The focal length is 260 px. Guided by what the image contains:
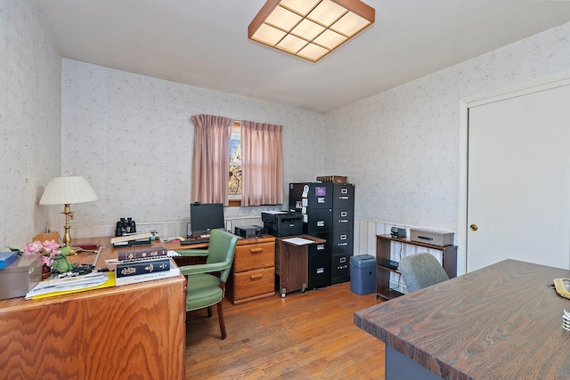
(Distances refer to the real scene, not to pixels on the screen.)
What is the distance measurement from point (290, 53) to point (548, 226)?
8.53 feet

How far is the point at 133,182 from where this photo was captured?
301 cm

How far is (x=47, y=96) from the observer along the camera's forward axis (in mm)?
2152

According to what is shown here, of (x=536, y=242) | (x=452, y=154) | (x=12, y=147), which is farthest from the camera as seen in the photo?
(x=452, y=154)

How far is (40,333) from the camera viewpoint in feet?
3.55

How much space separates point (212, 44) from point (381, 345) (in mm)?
3025

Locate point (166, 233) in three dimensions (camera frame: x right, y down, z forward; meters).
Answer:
(-1.44, 0.53, 3.15)

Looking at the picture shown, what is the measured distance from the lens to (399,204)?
3295 mm

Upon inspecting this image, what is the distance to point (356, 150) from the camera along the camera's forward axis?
3865mm

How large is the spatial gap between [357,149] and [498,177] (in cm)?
176

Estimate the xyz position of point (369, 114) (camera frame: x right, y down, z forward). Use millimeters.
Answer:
(1191, -1072, 3682)

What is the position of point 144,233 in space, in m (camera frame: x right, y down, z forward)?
(-1.42, 0.44, 2.64)

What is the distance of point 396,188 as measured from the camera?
3.33 metres

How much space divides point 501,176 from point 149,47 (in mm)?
3501

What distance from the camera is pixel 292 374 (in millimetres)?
1833

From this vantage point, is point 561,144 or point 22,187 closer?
point 22,187

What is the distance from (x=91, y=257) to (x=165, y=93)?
82.3 inches

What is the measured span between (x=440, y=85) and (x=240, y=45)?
7.12ft

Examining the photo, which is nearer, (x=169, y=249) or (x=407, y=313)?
(x=407, y=313)

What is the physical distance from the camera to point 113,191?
2.91 metres

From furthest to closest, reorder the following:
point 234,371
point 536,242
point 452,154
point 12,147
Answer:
point 452,154
point 536,242
point 234,371
point 12,147

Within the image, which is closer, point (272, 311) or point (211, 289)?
point (211, 289)

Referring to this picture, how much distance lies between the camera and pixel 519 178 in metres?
2.29
